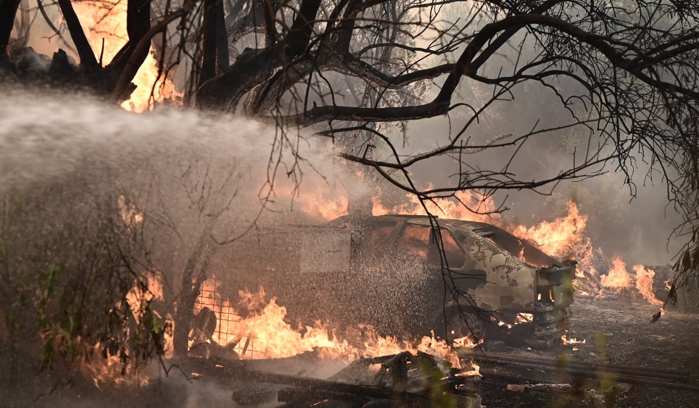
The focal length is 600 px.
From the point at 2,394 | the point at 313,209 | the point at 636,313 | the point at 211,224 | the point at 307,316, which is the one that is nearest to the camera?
the point at 2,394

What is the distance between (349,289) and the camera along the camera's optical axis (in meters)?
7.57

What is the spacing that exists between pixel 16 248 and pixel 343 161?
769cm

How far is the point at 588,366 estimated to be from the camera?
303 inches

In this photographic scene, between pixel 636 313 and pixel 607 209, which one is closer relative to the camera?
pixel 636 313

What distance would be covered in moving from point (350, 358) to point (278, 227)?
6.15 feet

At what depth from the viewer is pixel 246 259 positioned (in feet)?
23.2

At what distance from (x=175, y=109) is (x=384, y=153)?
26.6 meters

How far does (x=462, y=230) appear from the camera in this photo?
862cm

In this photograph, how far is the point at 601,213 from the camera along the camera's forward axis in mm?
22781

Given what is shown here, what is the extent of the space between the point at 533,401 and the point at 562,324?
8.68 feet

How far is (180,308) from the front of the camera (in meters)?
6.25

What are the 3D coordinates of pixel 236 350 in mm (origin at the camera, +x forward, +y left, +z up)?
(7113, 1341, -1734)

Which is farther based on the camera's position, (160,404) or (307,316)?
(307,316)

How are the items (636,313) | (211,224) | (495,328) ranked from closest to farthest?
(211,224) < (495,328) < (636,313)

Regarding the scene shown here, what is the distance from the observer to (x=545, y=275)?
8.14 metres

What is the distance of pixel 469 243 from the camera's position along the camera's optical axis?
846cm

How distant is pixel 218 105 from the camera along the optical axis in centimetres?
518

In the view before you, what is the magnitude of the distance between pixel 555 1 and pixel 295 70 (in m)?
3.44

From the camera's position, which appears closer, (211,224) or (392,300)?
(211,224)

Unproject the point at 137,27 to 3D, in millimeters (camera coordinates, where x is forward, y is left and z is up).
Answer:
(4223, 1492, 1238)

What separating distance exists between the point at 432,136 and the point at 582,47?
30040 mm

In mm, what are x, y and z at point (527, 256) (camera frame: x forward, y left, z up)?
(9695, -2871, -850)
